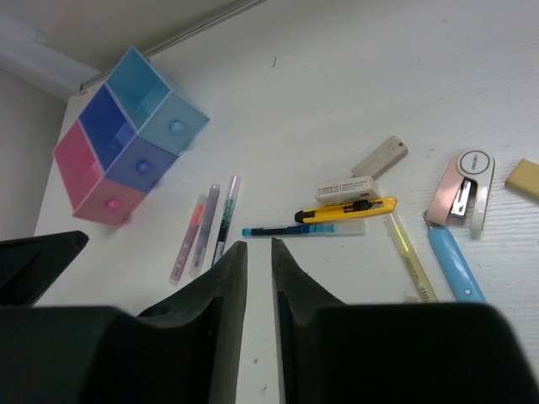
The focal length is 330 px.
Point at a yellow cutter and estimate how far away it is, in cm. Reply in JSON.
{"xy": [344, 210], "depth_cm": 32.6}
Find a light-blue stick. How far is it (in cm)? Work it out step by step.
Position in the image: (455, 265)
Endpoints: (443, 272), (466, 261)
Size in pixels = √((466 - 443)² + (272 - 261)²) = 25 px
True size ≈ 1.9 cm
Distance from the camera = focal length × true size / size in pixels = 330 × 1.9 / 25 = 25.1 cm
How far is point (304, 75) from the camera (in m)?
0.413
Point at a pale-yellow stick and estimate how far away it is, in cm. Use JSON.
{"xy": [408, 256], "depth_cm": 28.8}
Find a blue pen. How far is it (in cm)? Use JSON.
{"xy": [296, 230], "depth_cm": 34.9}
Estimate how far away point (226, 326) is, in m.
0.081
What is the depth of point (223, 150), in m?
0.449
